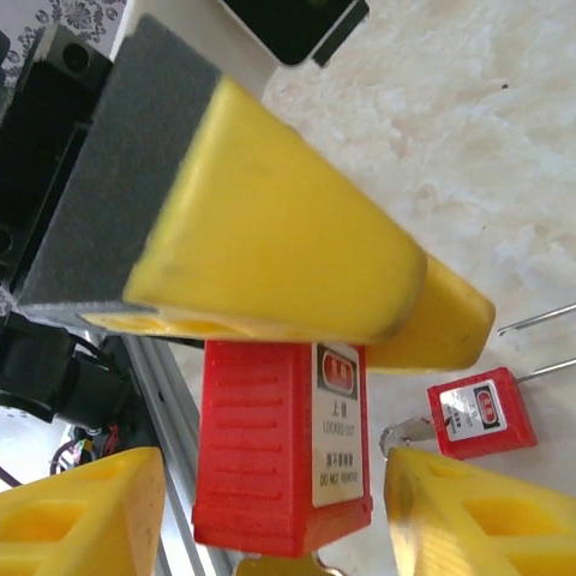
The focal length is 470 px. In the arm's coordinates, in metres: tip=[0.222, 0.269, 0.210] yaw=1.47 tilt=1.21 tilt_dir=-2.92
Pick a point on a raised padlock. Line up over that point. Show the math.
Raised padlock: pixel (281, 443)
Going straight down, the gripper lands at: (274, 471)
Offset right in the image ≈ 0.014 m
Offset up in the image ≈ -0.003 m
Image right, in the arm's axes = (cos(yaw), sin(yaw)) = (cos(1.47), sin(1.47)) = (0.101, 0.995)
Image up, in the arm's axes = (-sin(yaw), cos(yaw)) = (-0.995, 0.101)
Move = offset right × image right + offset up × image up = 0.014 × (0.101, 0.995) + (-0.003) × (-0.995, 0.101) = (0.004, 0.014) m
Target = tip + move = (0.222, 0.269) + (0.004, 0.014) = (0.226, 0.283) m
Distance to move = √(0.004² + 0.014²) = 0.015 m
Lined up before moving (within 0.02 m)? 0.015 < 0.02, so yes
